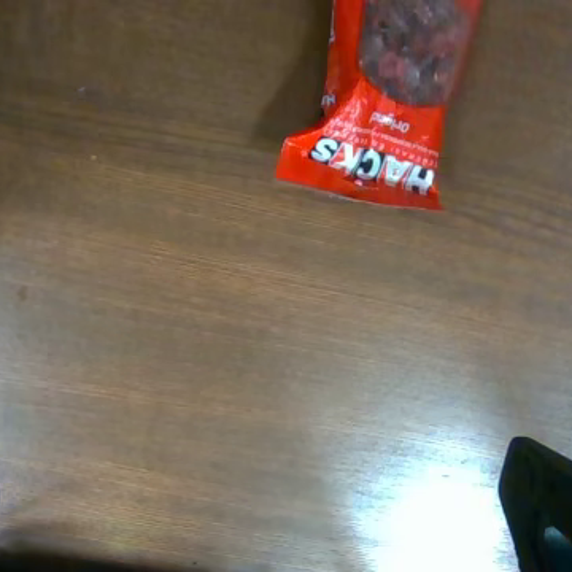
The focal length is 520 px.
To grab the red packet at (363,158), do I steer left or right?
right
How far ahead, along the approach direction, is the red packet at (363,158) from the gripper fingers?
about 27.5 cm
